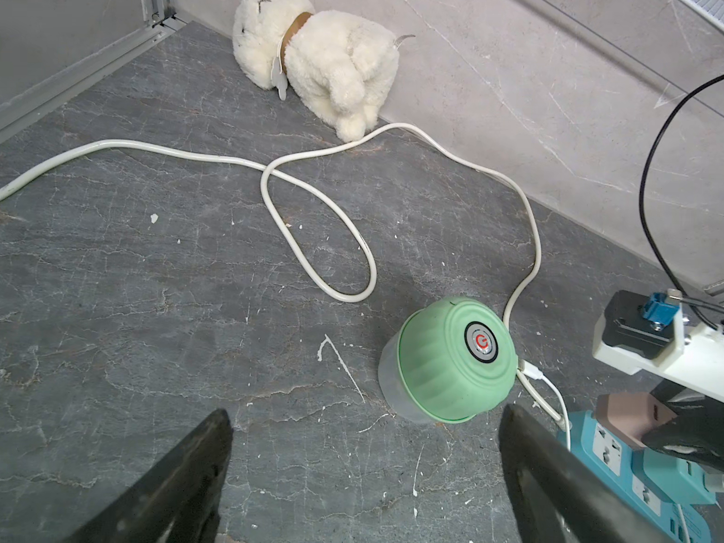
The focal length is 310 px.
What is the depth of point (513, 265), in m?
0.467
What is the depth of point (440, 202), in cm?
47.9
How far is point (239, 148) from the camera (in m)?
0.390
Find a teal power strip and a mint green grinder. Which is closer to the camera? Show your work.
Teal power strip: pixel (597, 447), depth ≈ 32.3 cm
Mint green grinder: pixel (446, 370), depth ≈ 21.9 cm
Depths: 21.9 < 32.3
Closer: mint green grinder
